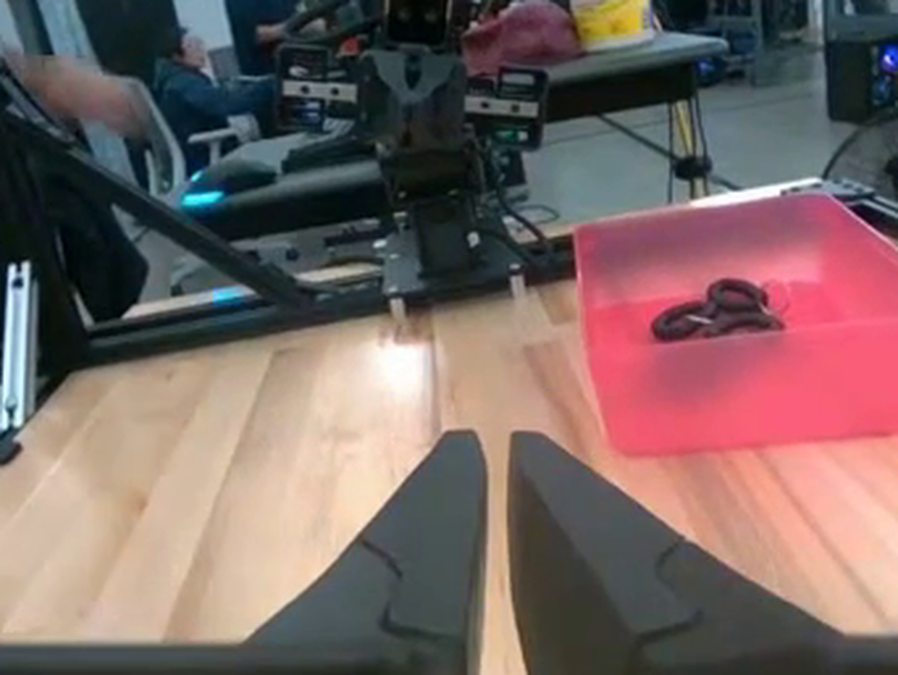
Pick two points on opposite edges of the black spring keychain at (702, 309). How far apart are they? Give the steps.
True size ≈ 7.6 cm
Edge pixels: (661, 314), (768, 303)
Apparent size = sqrt((768 - 661)^2 + (314 - 303)^2) = 108 px
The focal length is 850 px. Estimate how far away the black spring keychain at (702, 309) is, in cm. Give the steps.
Depth = focal length * true size / apparent size = 850 * 7.6 / 108 = 59.8 cm
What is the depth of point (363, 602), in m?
0.06
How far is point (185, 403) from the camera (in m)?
0.66
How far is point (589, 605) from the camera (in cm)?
7.5
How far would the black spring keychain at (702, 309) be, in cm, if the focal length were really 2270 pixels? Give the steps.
Depth = focal length * true size / apparent size = 2270 * 7.6 / 108 = 159.7 cm
